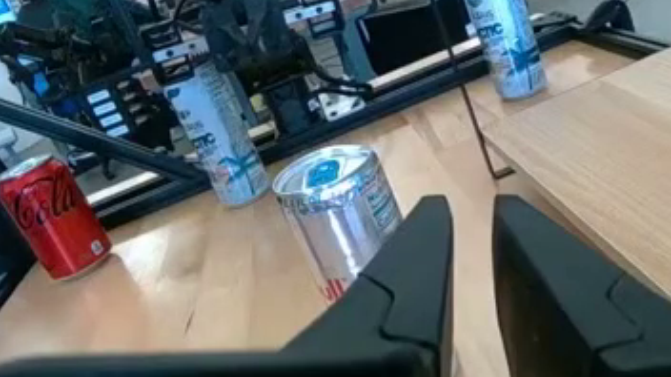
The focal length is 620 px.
Prompt: which way to nudge the arm for the silver can @ 332,187, left or right
Response: left

